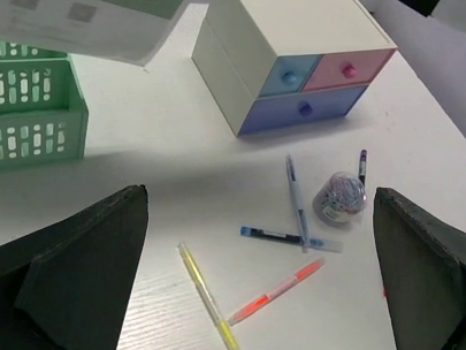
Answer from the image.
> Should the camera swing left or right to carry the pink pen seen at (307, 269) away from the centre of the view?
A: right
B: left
B
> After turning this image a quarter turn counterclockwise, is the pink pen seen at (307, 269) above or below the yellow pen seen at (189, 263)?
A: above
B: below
A
